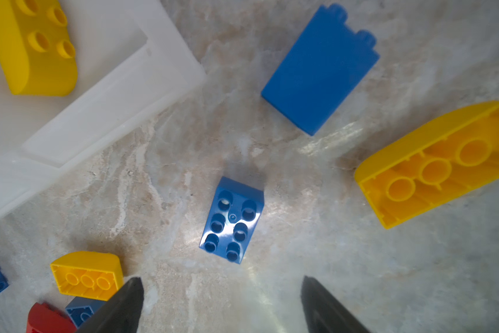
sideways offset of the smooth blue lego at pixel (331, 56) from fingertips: right by 1.7 in
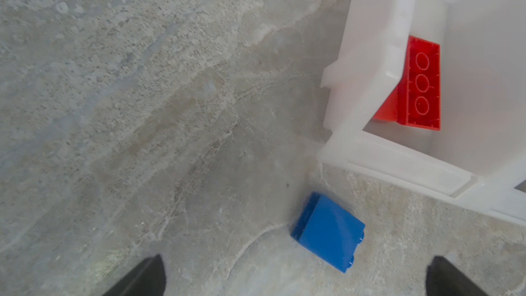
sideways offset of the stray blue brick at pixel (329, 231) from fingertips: right by 0.8 in
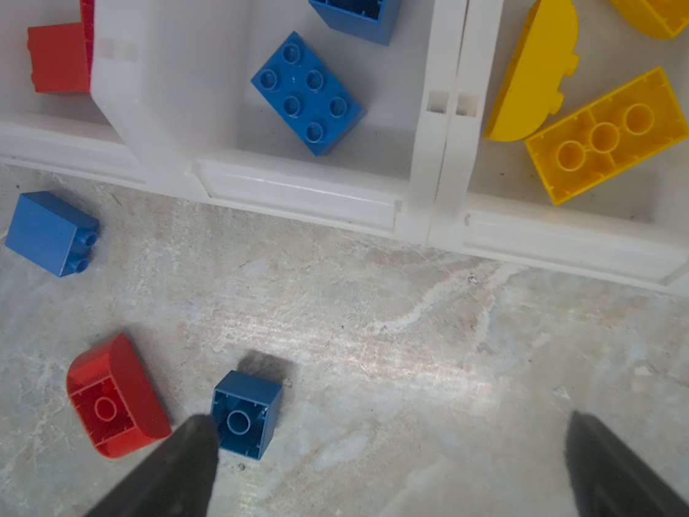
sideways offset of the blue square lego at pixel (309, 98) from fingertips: left by 1.8 in
